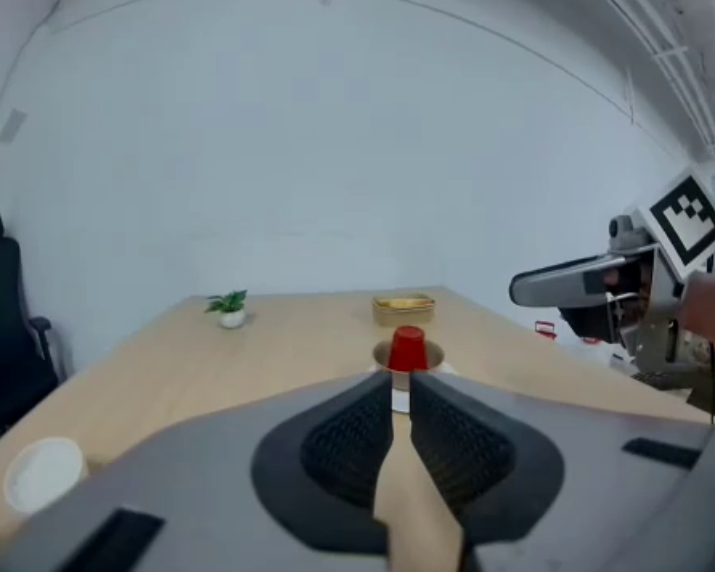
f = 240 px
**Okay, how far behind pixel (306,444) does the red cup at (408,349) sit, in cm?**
29.8 centimetres

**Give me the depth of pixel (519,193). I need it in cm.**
101.1 centimetres

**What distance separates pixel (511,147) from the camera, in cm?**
94.7 centimetres

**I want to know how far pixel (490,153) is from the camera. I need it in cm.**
94.1 centimetres

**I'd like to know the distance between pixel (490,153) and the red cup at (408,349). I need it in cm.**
108.3 centimetres

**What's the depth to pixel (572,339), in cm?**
98.6 centimetres

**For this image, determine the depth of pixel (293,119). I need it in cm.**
80.9 centimetres

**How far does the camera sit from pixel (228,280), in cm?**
91.7 centimetres

